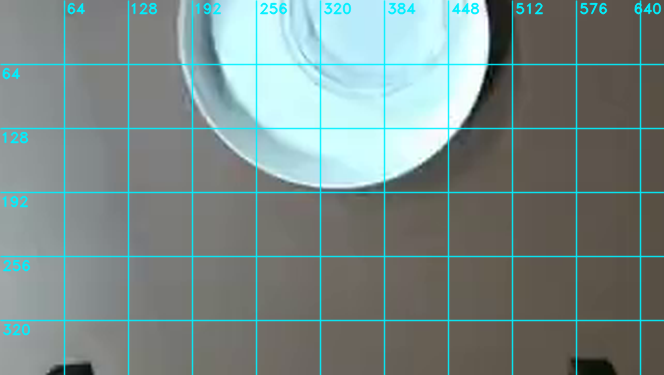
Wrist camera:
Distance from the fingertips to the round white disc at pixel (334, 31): three hundred forty-nine millimetres.
